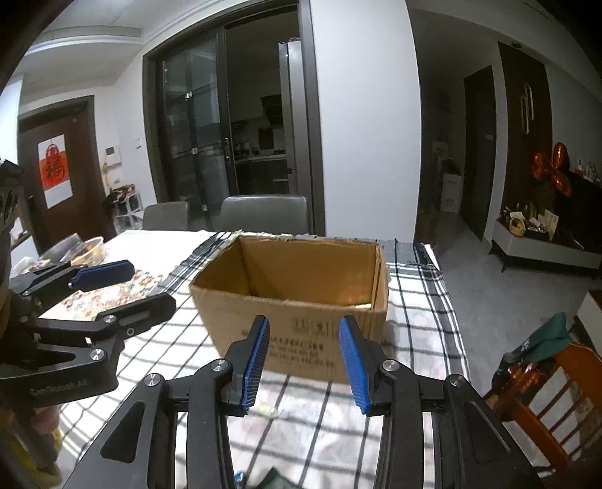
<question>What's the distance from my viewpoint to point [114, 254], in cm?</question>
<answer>76.0 centimetres</answer>
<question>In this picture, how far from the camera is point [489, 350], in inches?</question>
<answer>39.0 inches</answer>
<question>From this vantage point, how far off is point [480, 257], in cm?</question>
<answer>186.7 centimetres</answer>
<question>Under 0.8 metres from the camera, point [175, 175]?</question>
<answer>No</answer>
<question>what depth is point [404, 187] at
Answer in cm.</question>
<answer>126.2 centimetres</answer>
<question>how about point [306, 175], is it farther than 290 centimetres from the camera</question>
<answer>No</answer>
